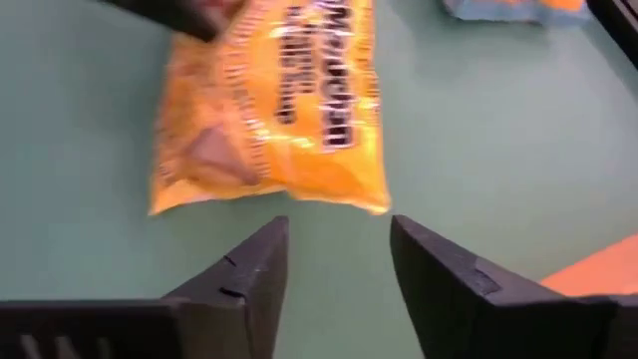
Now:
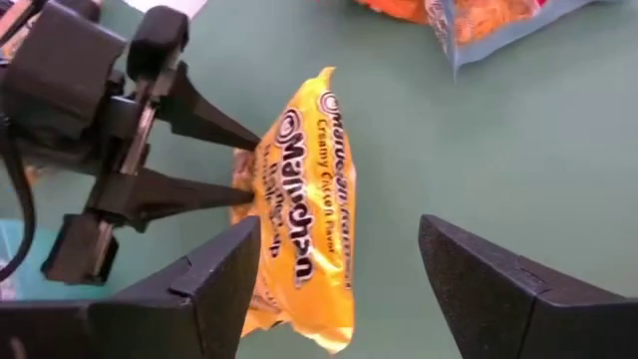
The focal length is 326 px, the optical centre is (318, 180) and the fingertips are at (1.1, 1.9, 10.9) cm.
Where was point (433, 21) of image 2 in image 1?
out of view
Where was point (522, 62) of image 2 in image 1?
[488, 40]
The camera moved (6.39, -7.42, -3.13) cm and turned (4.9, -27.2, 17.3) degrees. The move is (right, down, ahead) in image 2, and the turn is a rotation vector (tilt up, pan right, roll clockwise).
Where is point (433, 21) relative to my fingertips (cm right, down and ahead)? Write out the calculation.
Same point in image 1: out of view, so can't triangulate
Depth ≈ 21.3 cm
Right of the camera = (x − centre x) × depth / focal length = (433 − 318) × 21.3 / 326 = 7.5 cm
Down from the camera = (y − centre y) × depth / focal length = (21 − 180) × 21.3 / 326 = -10.4 cm
From the fingertips = (right, down, depth) − fingertips = (7.5, -10.4, 21.3) − (1.1, 1.9, 10.9) = (6.4, -12.3, 10.4) cm
Is that point where the fingertips would close? no
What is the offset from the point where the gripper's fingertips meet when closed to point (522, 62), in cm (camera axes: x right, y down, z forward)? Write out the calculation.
Same point in image 1: (488, 40)
Lens distortion: small
Corrected for the turn = (488, 40) rotated by (-4.9, 27.2, -17.3) degrees = (673, -71)
Parallax in x = 673 − 522 = 151 px
Pixels from centre = 673 − 318 = 355 px
Depth = (focal length × move right − pixels from centre × move ahead) / parallax = (326 × 6.39 − 355 × (-3.13)) / 151 = (2083.14 − (-1111.15)) / 151 = 3194.29 / 151 = 21.2 cm
Right of the camera ≈ 13.5 cm
Down from the camera ≈ -7.8 cm
From the fingertips = (right, down, depth) − fingertips = (13.5, -7.8, 21.2) − (1.1, 1.9, 10.9) = (12.4, -9.7, 10.3) cm
Is that point where the fingertips would close? no
